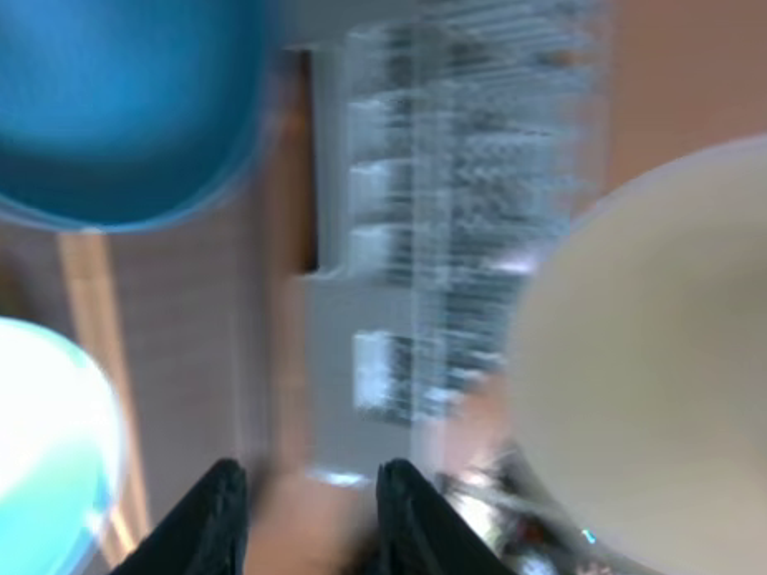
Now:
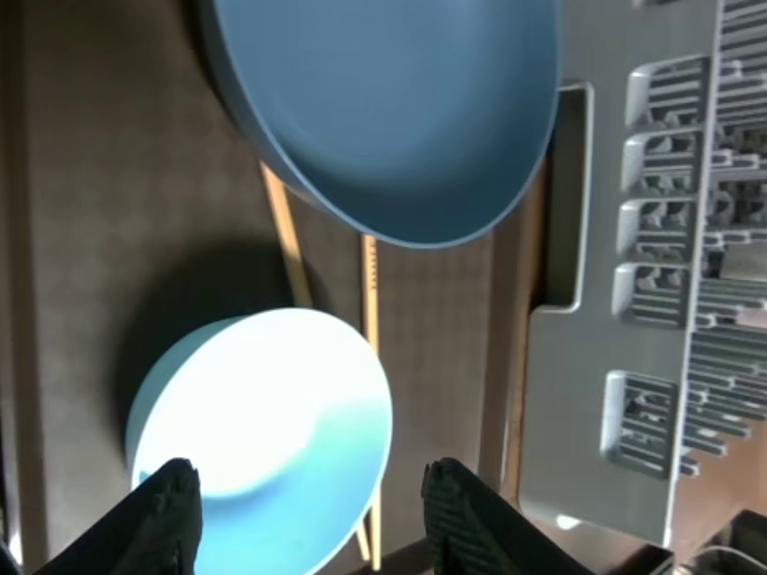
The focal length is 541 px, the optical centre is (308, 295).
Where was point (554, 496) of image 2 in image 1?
[333, 458]
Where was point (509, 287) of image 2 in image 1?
[261, 259]
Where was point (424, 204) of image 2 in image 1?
[130, 180]
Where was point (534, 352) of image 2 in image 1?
[300, 320]
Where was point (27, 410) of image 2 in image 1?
out of view
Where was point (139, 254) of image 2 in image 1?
out of view
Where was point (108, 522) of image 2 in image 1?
on the gripper
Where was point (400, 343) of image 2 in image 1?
[138, 335]
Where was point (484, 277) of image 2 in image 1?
[234, 251]
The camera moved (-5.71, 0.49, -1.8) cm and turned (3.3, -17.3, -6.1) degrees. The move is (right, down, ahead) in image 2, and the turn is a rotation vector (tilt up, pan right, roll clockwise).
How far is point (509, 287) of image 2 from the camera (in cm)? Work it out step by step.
Match in image 1: (261, 259)
Lens distortion: small
With the camera's turn undone = (261, 259) rotated by (-3.3, 17.3, 6.1) degrees = (428, 294)
Shift in x = 428 - 509 = -81 px
Pixels from centre = 428 - 308 = 120 px
Depth = (focal length × move right - pixels from centre × move ahead) / shift = (541 × (-5.71) - 120 × (-1.8)) / (-81) = (-3089.11 - (-216)) / (-81) = -2873.11 / (-81) = 35.5 cm
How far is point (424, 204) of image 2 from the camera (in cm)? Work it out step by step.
Match in image 1: (130, 180)
Lens distortion: small
With the camera's turn undone = (130, 180) rotated by (-3.3, 17.3, 6.1) degrees = (311, 208)
Shift in x = 311 - 424 = -113 px
Pixels from centre = 311 - 308 = 3 px
Depth = (focal length × move right - pixels from centre × move ahead) / shift = (541 × (-5.71) - 3 × (-1.8)) / (-113) = (-3089.11 - (-5.4)) / (-113) = -3083.71 / (-113) = 27.3 cm
